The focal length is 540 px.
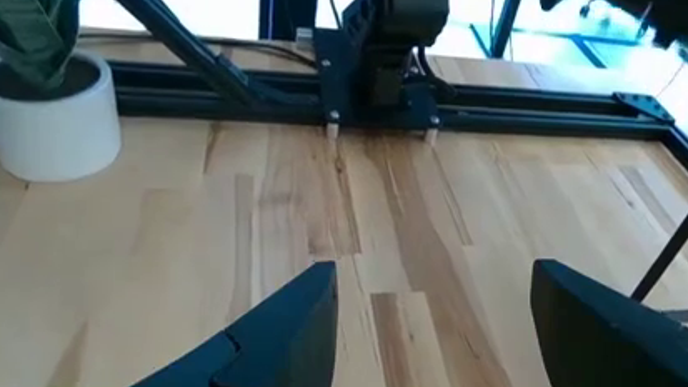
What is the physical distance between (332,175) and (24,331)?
0.882 feet

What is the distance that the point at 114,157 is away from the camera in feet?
1.621

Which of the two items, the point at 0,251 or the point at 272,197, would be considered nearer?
the point at 0,251

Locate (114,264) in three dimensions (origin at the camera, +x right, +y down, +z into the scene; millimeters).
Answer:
(-166, 51, 406)

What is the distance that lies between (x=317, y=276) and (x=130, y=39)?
636 millimetres

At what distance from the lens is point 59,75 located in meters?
0.436

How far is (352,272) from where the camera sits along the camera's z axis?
0.426 m

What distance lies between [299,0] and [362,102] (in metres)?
0.405

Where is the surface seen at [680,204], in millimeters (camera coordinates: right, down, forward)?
(363, 12, 549)

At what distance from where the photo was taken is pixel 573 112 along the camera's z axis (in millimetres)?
664

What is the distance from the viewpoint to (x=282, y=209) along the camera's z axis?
472mm

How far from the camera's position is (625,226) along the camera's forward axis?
0.509m

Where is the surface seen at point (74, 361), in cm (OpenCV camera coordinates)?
(-16.5, 10.3, 34.6)

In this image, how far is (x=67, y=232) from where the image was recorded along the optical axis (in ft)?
1.393

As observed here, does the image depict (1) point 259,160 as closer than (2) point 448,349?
No

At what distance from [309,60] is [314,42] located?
2.5cm

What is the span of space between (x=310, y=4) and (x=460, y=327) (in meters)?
0.669

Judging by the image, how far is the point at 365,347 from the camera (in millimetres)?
376

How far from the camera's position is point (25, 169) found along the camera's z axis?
45.4 cm

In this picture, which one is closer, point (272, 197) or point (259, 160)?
point (272, 197)

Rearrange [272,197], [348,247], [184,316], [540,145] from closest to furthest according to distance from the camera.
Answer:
1. [184,316]
2. [348,247]
3. [272,197]
4. [540,145]

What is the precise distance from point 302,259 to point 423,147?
207 millimetres

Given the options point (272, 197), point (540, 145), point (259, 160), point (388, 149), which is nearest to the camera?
point (272, 197)
